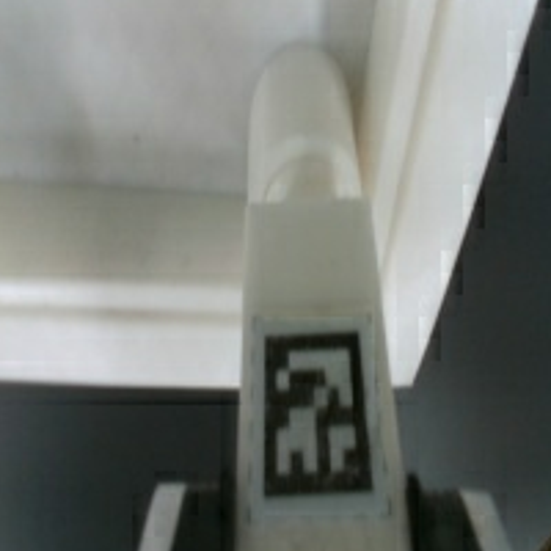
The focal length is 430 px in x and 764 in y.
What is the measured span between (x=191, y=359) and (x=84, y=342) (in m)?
0.034

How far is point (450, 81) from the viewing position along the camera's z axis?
10.7cm

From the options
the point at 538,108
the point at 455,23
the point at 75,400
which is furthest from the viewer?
the point at 75,400

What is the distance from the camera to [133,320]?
14.1 centimetres

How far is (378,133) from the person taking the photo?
0.118 meters

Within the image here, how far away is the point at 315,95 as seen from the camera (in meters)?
0.121

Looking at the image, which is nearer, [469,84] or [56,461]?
[469,84]

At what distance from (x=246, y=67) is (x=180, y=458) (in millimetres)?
141

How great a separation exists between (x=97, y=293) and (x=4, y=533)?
0.177m

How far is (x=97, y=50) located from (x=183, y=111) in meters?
0.026

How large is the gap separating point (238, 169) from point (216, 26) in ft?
0.098

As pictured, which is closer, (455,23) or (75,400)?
(455,23)

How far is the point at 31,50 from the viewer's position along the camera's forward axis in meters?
0.128

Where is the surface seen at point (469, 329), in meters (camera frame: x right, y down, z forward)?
(0.088, 0.014, 0.195)

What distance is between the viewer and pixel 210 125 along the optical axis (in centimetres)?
14.1

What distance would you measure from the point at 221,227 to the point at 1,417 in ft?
0.438

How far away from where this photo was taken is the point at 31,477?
0.232m

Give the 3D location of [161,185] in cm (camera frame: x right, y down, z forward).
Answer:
(-3.9, -1.7, 15.0)

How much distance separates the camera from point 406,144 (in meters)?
0.115

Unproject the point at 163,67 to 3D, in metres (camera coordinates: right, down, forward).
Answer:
(-0.033, -0.035, 0.132)

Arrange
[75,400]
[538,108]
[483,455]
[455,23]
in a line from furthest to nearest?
[483,455]
[75,400]
[538,108]
[455,23]

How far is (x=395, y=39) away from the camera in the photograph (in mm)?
107
